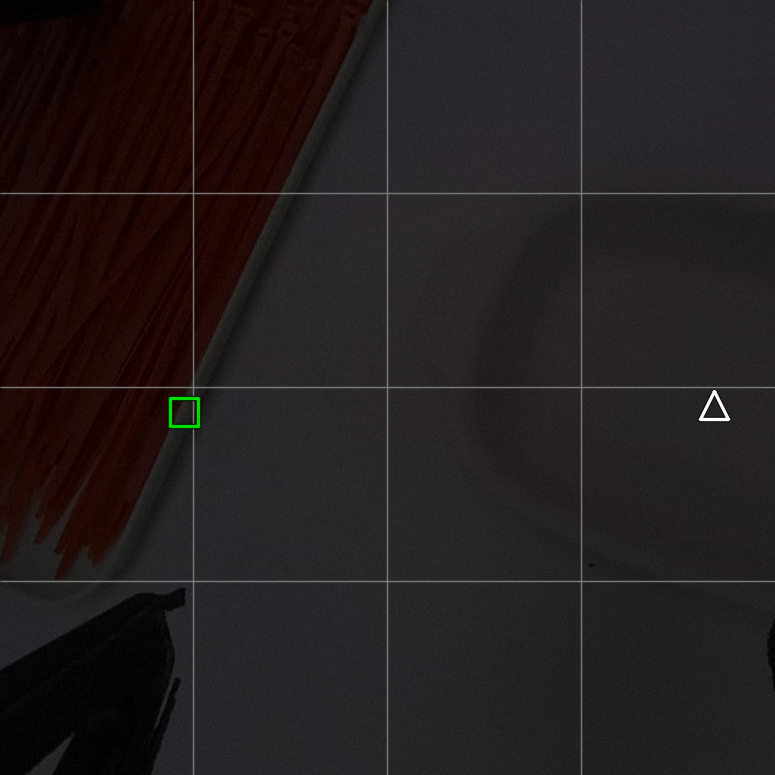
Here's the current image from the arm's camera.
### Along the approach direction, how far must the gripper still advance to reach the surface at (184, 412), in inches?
I'd say 7.3 inches.

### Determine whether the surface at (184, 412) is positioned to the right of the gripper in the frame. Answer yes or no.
no

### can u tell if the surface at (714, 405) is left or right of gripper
I'm going with right.

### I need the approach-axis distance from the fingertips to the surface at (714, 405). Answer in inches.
6.2 inches or so.

